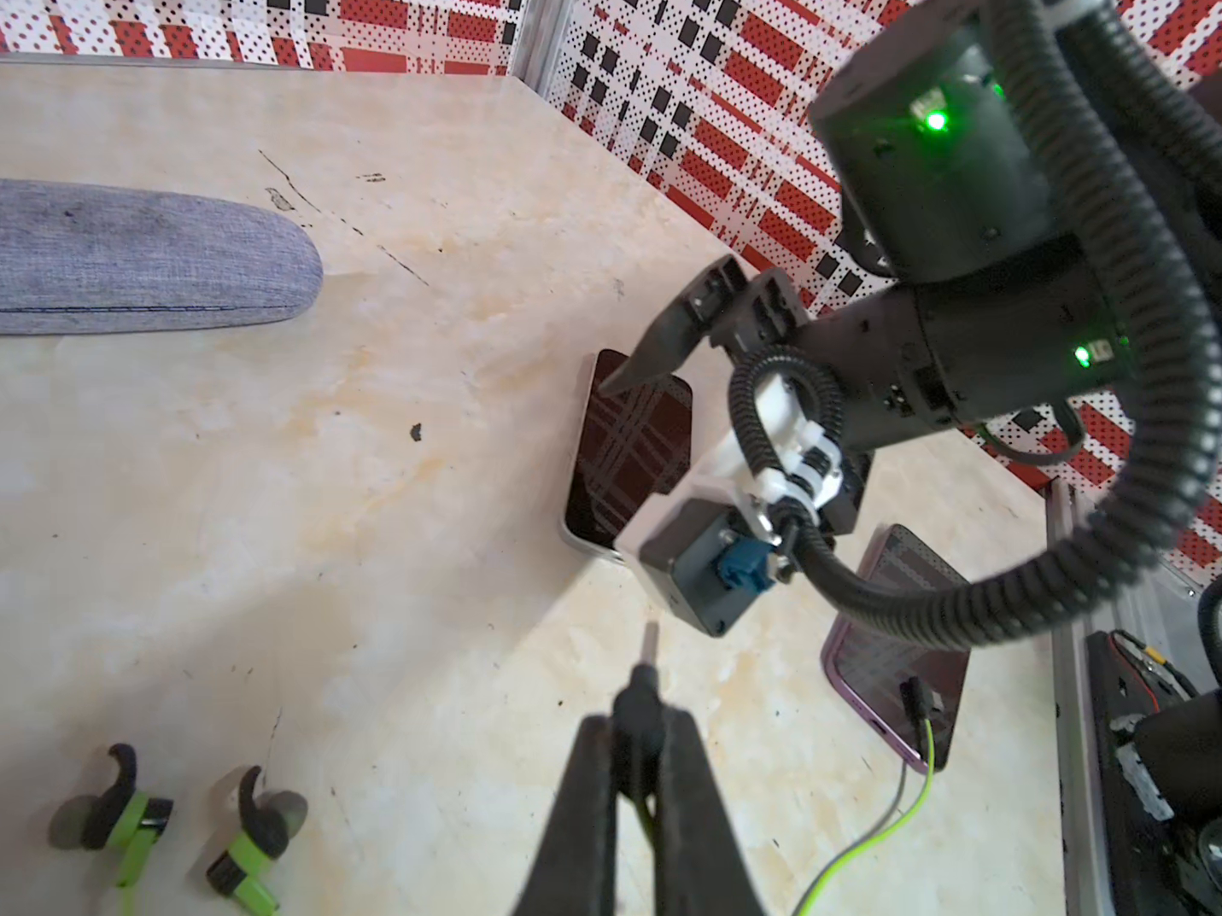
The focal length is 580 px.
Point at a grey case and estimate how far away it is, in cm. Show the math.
Position in the image: (159, 251)
Edge pixels: (60, 333), (64, 183)
Size in pixels = √((64 - 60)² + (333 - 183)²) = 150 px
Physical size ≈ 6.0 cm
Distance = focal length · physical size / size in pixels = 580 · 6.0 / 150 = 23.2 cm
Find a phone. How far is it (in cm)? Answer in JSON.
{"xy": [632, 461], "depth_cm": 33.6}
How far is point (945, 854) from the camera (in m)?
0.265
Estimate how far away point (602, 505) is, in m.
0.308
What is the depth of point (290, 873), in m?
0.170
